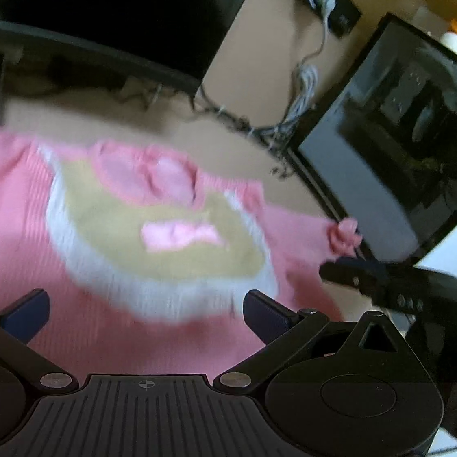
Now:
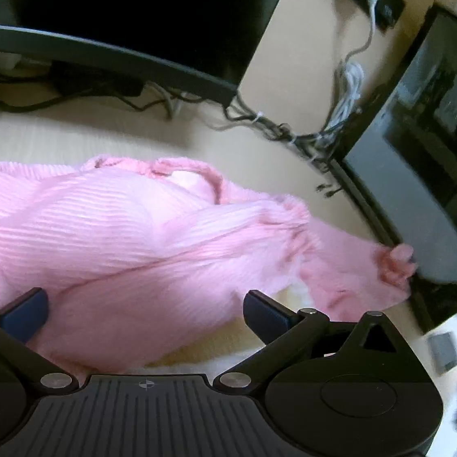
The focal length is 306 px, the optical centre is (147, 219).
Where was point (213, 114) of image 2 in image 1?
[182, 106]
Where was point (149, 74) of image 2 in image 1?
[138, 73]
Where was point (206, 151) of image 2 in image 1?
[176, 136]
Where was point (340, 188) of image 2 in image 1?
[293, 172]
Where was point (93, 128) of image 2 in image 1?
[86, 115]
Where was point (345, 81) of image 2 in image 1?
[301, 81]
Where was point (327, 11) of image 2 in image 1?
[286, 21]
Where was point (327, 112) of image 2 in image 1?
[284, 108]
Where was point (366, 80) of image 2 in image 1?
[321, 80]
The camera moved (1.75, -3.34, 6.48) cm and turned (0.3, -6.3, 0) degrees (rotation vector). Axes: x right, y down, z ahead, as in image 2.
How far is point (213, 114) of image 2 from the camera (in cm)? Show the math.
In image 1: (182, 106)
Lens distortion: too large to triangulate
Depth by eye ~ 41.1 cm
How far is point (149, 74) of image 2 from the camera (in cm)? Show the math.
In image 1: (138, 73)
Lens distortion: too large to triangulate
Depth by eye ~ 18.0 cm
